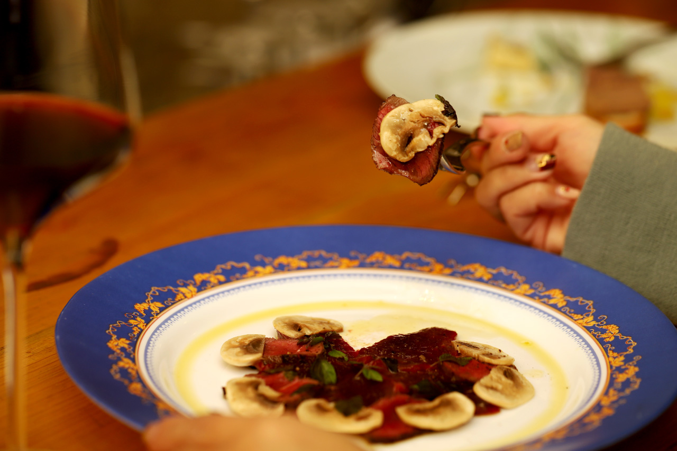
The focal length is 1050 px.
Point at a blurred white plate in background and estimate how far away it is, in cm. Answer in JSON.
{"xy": [488, 67], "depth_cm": 101.1}
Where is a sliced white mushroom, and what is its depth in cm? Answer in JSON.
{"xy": [336, 419], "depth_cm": 44.9}
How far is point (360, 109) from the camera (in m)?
0.894
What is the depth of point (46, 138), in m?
0.407
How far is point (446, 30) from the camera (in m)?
1.108
